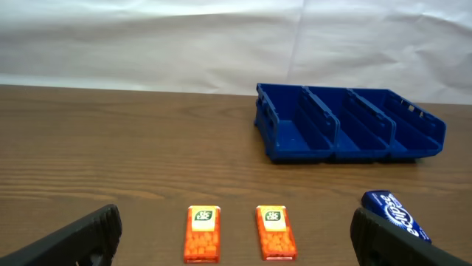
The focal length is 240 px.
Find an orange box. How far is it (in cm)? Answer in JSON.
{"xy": [202, 236], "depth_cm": 26.0}
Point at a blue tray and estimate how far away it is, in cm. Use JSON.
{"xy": [320, 123], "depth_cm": 40.7}
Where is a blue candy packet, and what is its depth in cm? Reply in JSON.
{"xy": [379, 200], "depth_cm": 31.2}
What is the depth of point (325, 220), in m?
0.31
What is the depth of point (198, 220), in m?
0.28
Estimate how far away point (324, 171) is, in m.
0.39
